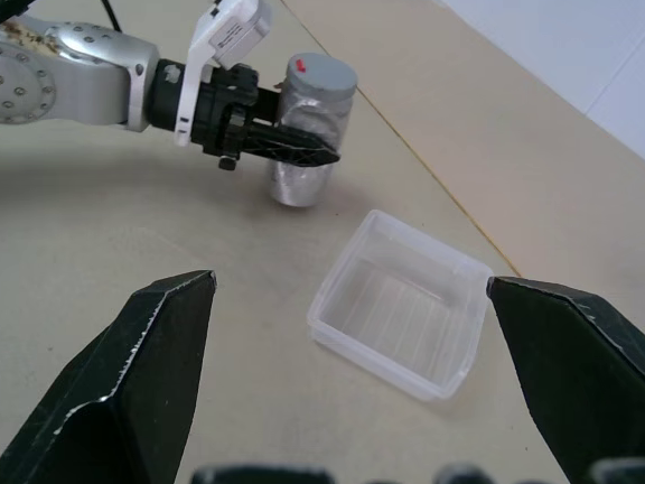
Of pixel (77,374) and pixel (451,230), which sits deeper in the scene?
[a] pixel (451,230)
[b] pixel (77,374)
a
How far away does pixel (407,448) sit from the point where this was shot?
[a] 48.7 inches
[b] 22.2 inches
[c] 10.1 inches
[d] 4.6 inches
c
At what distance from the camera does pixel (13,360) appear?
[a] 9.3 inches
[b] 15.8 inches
a
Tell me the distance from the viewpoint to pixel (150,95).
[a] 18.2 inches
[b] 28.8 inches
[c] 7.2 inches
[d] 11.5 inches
d
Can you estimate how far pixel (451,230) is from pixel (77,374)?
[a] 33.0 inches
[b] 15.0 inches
b
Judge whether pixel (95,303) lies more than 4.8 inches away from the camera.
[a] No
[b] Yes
b
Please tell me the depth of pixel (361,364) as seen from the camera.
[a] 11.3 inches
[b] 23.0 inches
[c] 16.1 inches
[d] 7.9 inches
a
